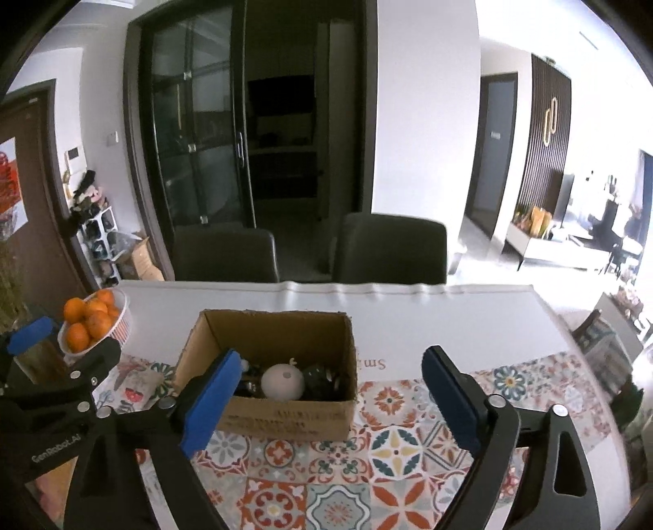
(1) Is the surface at (x=526, y=332) or the surface at (x=280, y=418) the nearer one?
A) the surface at (x=280, y=418)
B) the surface at (x=526, y=332)
Solution: A
(2) Tell me how far into the scene the surface at (x=162, y=220) sits, measured from the camera.
A) 1.037 m
B) 0.714 m
C) 0.491 m
D) 1.507 m
Solution: D
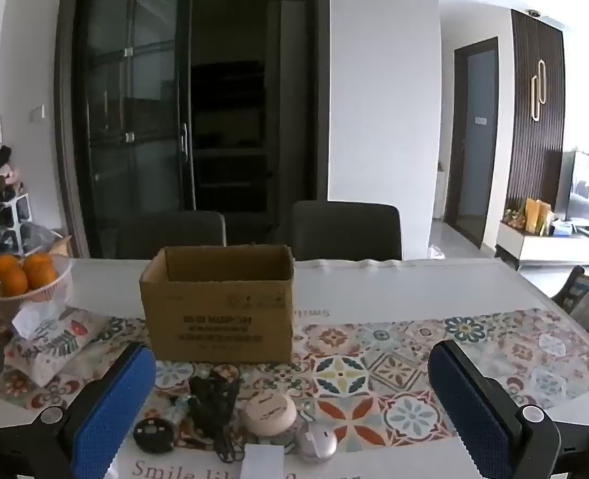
(3) Is the surface at (x=324, y=331) or the surface at (x=529, y=76) the nearer one?
A) the surface at (x=324, y=331)
B) the surface at (x=529, y=76)
Solution: A
(4) Tell me how far into the scene the surface at (x=96, y=174) sits, measured from the camera.
A) 3.411 m
B) 1.716 m
C) 6.780 m
Solution: B
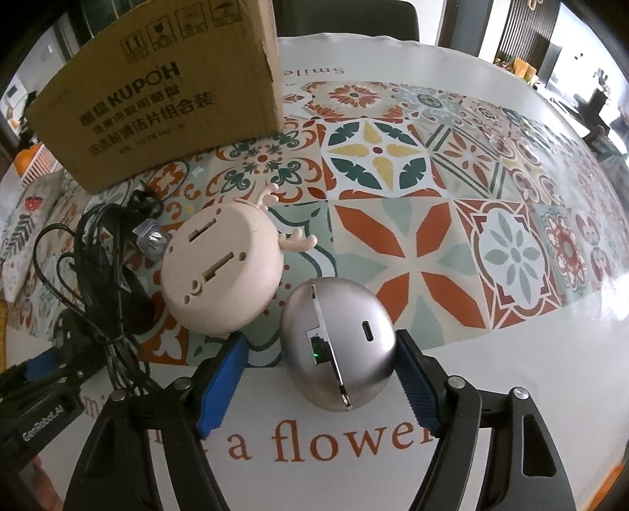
(5) Is the surface at (x=353, y=256) or the surface at (x=401, y=74) the nearer one?
A) the surface at (x=353, y=256)
B) the surface at (x=401, y=74)
Solution: A
(6) Tell me how far into the scene the surface at (x=183, y=279) sits, measured from the camera.
A) 0.150 m
B) 0.221 m
C) 0.068 m
D) 0.101 m
Solution: D
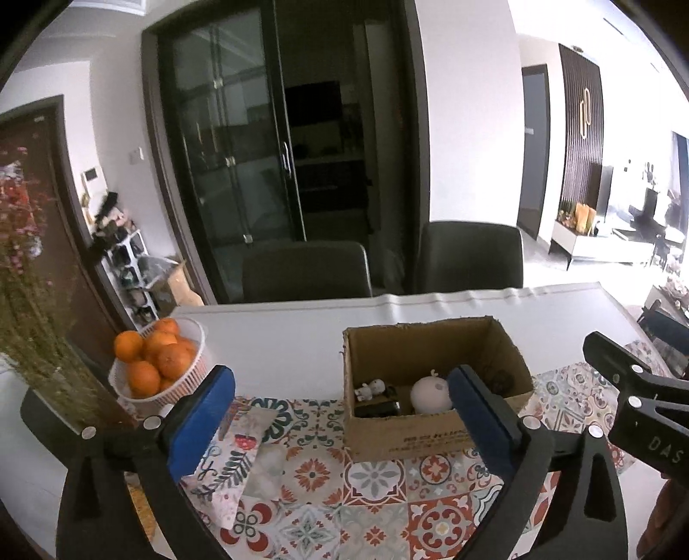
(7) Is the surface at (x=153, y=262) or the surface at (x=352, y=304) the nearer one?
A) the surface at (x=153, y=262)
B) the surface at (x=352, y=304)
Solution: B
(8) Tell me how far into the scene the surface at (x=243, y=187) sits, measured from the camera.
A) 1.411 m
B) 0.744 m
Solution: A
